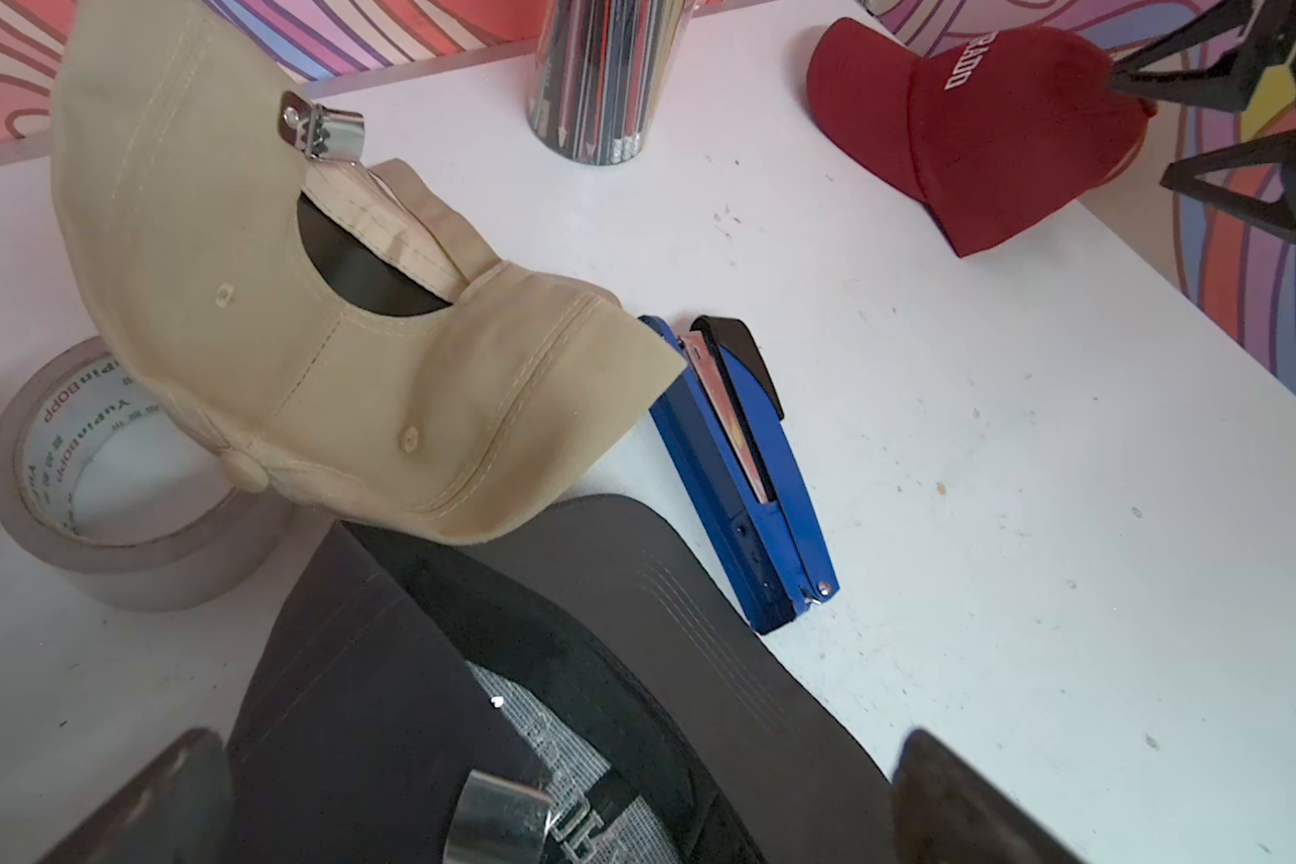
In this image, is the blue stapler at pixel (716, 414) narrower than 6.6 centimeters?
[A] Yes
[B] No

[A]

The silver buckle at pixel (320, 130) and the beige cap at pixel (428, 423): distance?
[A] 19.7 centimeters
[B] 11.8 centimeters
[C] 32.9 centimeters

[B]

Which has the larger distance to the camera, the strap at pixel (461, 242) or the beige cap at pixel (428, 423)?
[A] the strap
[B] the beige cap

[A]

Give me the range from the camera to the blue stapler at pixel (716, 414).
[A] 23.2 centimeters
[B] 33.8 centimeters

[B]

